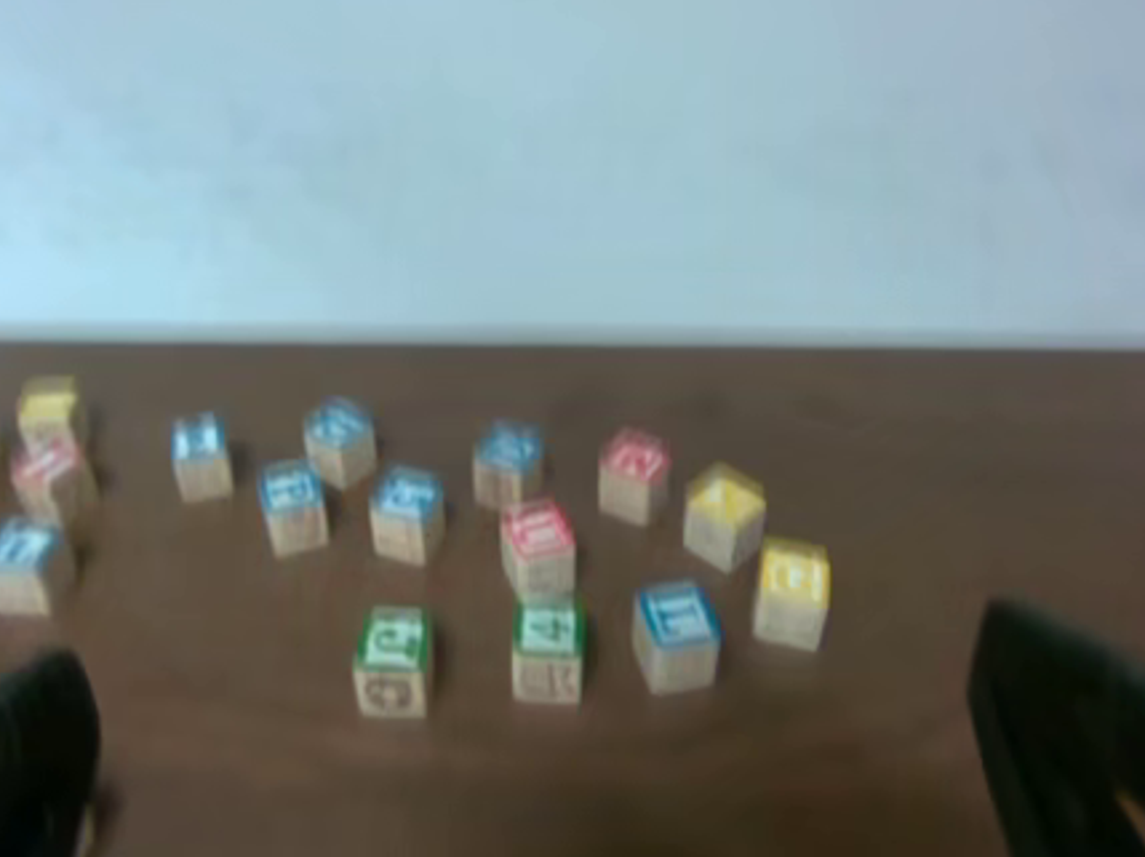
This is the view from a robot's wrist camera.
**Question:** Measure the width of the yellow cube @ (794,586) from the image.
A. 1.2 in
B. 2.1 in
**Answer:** A

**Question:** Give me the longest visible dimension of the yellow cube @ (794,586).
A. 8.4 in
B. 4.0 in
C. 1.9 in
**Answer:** C

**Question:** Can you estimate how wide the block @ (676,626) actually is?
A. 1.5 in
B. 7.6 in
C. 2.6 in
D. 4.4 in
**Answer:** A

